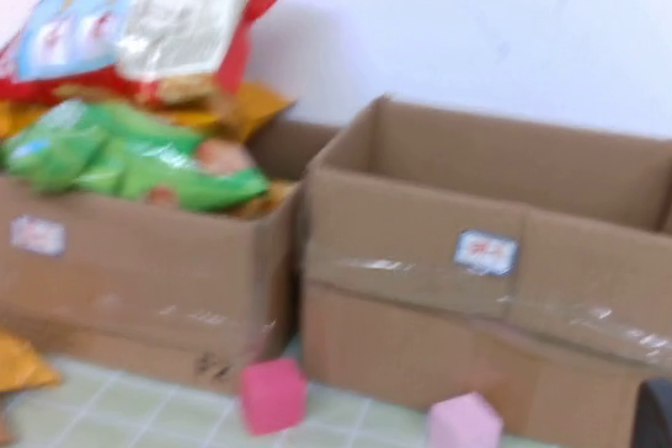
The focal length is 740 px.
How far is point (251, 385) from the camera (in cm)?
48.4
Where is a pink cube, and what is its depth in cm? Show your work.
Location: (465, 426)
Edges: (431, 444), (501, 423)
Apparent span = sqrt((501 - 431)^2 + (444 - 423)^2) = 73 px
Physical span ≈ 4.8 cm
Distance = focal length * physical span / apparent span = 740 * 4.8 / 73 = 48.7 cm
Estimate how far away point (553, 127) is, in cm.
58.3
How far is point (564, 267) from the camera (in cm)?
43.8
